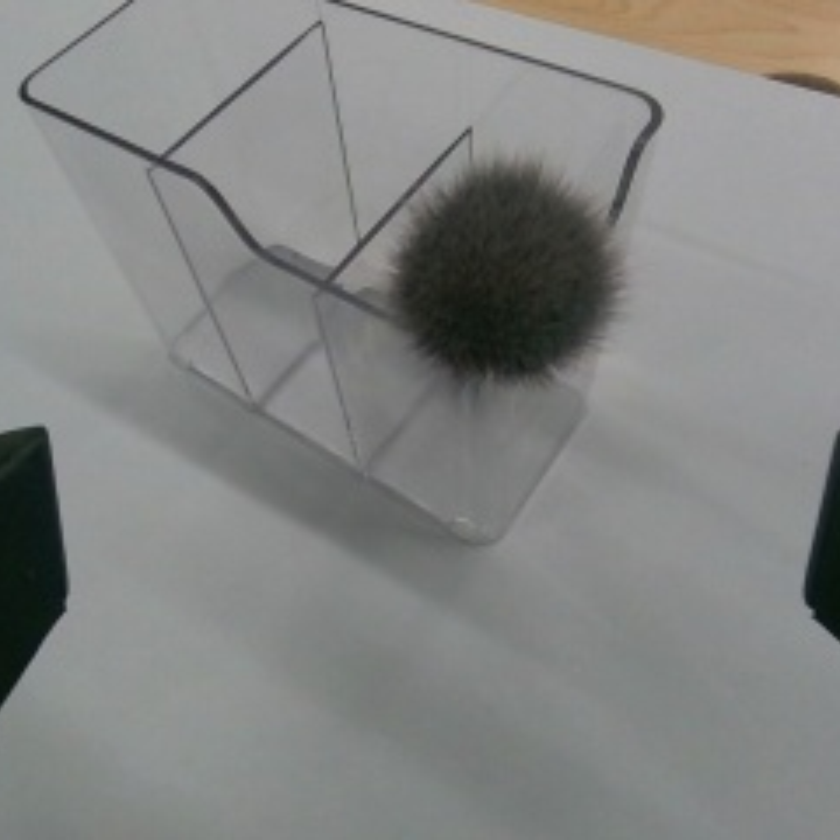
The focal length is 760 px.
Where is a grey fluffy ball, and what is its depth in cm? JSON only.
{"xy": [509, 267], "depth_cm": 8.7}
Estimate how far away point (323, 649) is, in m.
0.197
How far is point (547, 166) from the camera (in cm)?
17.0
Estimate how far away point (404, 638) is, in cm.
19.5
